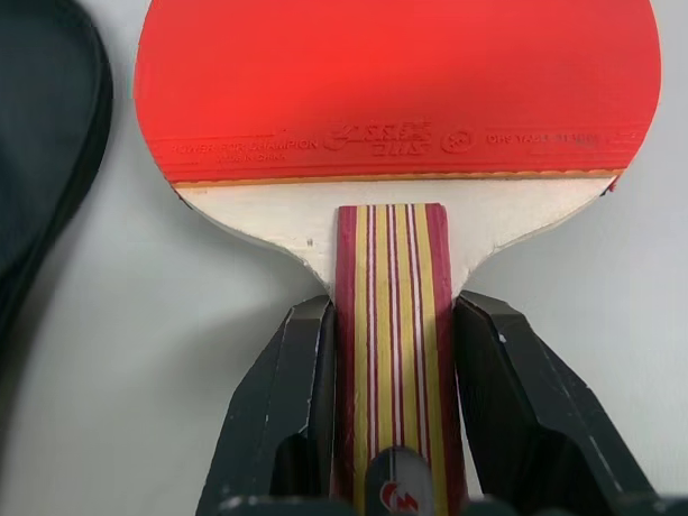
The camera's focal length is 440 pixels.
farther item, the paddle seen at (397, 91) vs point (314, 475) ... paddle seen at (397, 91)
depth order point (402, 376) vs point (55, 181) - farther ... point (55, 181)
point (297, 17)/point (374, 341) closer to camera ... point (374, 341)
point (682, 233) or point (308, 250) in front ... point (308, 250)
